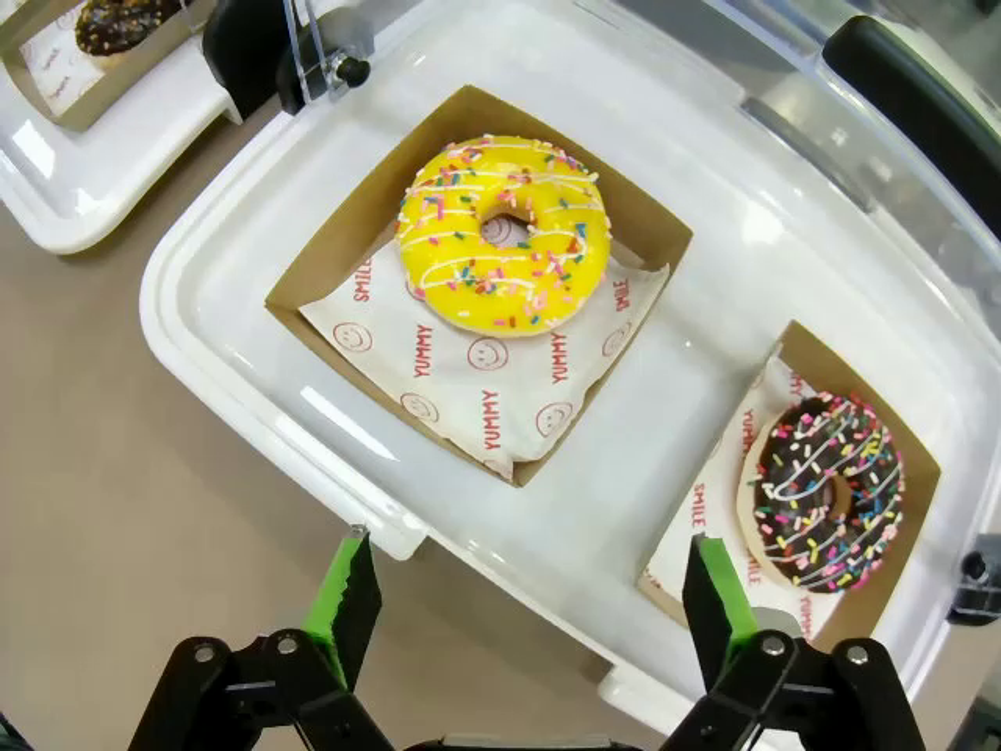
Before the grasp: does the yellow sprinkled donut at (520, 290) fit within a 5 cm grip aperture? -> No
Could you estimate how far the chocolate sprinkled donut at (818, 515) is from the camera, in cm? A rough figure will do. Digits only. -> 22
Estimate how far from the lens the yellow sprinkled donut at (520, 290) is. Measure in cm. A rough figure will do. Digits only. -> 22
